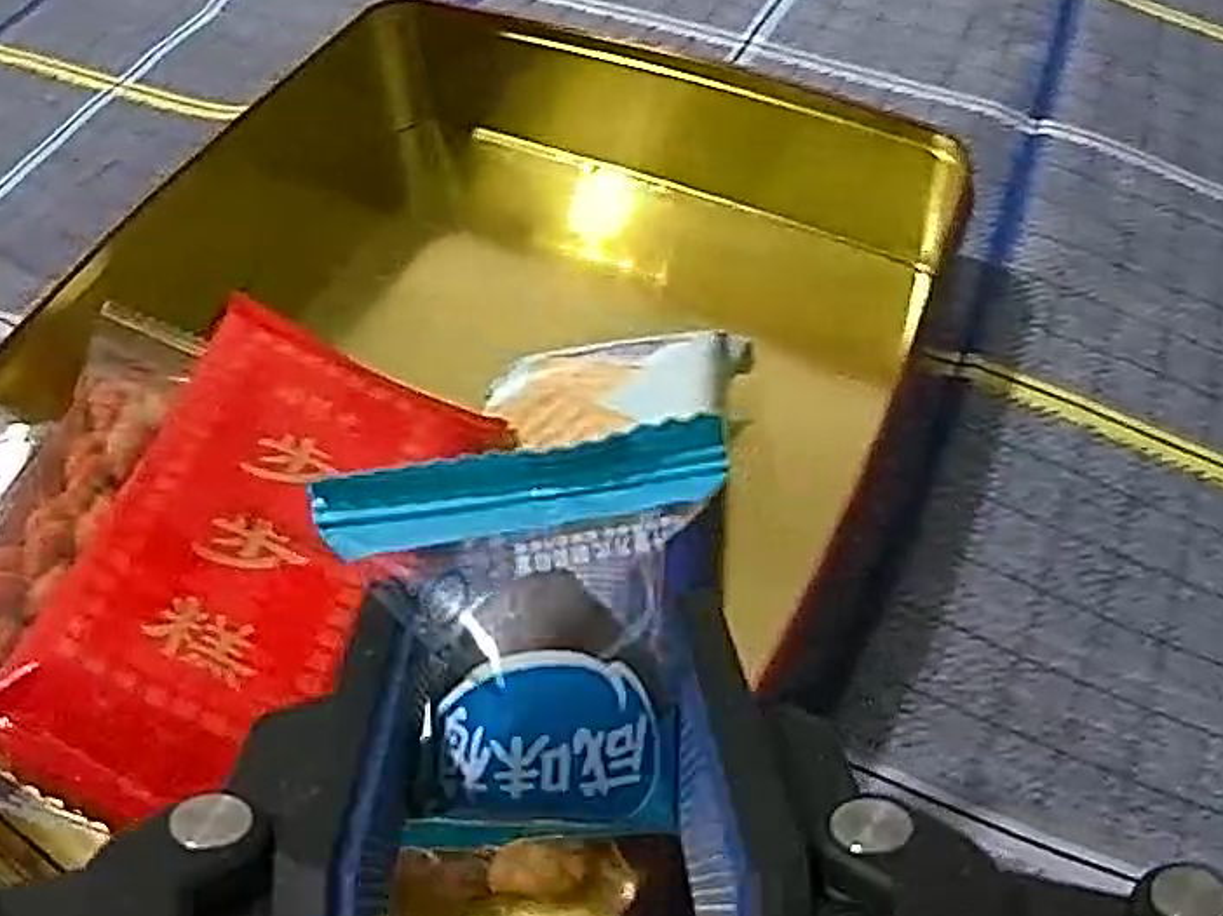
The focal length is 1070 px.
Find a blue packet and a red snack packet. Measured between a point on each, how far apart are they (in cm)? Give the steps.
Blue packet: at (540, 589), depth: about 10.1 cm
Red snack packet: at (211, 612), depth: about 16.0 cm
Offset across the image: about 5.5 cm
Depth offset = 16.0 - 10.1 = 5.9 cm
Distance = sqrt(offset across the image^2 + depth offset^2) = sqrt(5.5^2 + 5.9^2) = 8.1 cm
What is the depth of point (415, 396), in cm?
20.7
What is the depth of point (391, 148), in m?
0.320
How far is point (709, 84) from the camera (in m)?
0.268
